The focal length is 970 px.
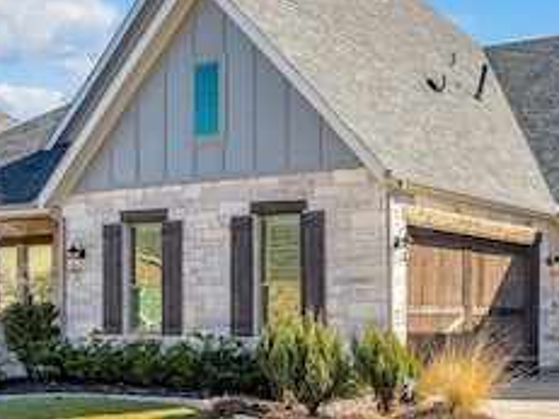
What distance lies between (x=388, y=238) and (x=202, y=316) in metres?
3.59

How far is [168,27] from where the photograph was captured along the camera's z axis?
629 inches

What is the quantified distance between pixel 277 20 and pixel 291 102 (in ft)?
5.14

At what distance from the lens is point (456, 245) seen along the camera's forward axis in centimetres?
1503

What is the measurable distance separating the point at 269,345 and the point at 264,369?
11.7 inches

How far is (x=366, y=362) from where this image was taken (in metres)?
11.0

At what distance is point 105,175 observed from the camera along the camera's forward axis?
17.0 m

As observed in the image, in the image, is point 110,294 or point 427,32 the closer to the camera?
point 110,294

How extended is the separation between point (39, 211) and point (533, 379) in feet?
30.5

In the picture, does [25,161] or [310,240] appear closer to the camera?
[310,240]

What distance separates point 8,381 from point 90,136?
4.47m

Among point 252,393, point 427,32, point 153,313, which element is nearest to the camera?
point 252,393

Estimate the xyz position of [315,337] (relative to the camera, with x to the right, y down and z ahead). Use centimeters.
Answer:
(43, 150, 1135)

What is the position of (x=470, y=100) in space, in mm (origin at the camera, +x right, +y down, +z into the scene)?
(3791, -2160, 19175)

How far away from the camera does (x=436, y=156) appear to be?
49.0ft

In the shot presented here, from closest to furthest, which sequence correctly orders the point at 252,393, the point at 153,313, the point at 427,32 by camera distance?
the point at 252,393, the point at 153,313, the point at 427,32

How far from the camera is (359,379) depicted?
36.8ft

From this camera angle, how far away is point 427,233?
14345 mm

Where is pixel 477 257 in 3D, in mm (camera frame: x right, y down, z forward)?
(3243, 775, 15618)

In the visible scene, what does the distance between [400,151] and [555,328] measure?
5.67 metres

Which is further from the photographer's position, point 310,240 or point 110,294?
point 110,294

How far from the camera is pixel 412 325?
13.9 m

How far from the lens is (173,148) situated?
16101 mm
